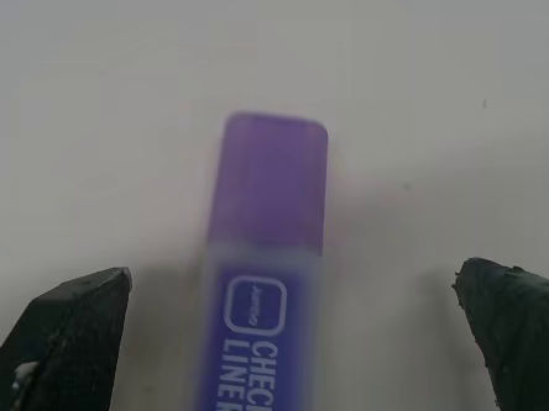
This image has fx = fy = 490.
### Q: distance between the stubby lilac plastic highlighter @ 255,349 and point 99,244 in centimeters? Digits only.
4.8

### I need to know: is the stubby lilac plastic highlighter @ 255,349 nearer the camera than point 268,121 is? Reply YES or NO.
YES.

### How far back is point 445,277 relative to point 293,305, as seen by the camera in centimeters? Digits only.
2.2

